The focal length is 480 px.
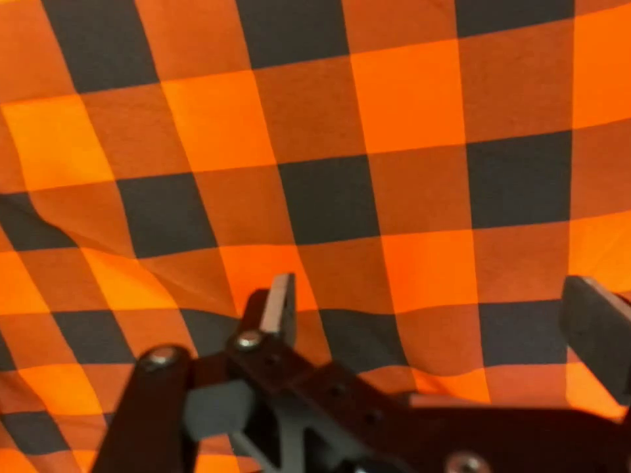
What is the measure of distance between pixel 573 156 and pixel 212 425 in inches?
6.46

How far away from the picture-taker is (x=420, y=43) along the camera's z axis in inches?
7.10

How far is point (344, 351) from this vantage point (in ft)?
0.864

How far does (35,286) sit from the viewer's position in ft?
0.978

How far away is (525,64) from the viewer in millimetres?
175

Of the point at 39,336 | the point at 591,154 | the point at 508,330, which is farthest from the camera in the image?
the point at 39,336

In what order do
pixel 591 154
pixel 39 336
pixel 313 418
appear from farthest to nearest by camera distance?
pixel 39 336, pixel 591 154, pixel 313 418

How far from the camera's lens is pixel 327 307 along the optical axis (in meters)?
0.251

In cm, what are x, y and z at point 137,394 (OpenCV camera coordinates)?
(-3.6, 3.2, 9.9)

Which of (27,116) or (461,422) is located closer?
(461,422)

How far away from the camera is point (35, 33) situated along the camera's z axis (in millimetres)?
218

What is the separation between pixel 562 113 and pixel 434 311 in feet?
0.341

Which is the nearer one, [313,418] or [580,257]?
[313,418]

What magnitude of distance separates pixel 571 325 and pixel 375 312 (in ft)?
0.352

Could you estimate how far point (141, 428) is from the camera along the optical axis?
0.294ft

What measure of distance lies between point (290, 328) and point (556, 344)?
0.516ft

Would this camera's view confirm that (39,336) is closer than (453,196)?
No

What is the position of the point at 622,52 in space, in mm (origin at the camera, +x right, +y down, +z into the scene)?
(110, -66, 168)

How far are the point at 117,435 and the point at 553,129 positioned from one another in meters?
0.177

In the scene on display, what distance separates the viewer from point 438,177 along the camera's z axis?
199 mm

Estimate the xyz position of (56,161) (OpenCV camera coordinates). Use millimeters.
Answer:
(-129, -38, 247)

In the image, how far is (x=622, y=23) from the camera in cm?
16.4

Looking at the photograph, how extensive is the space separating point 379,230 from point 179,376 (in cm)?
13.3
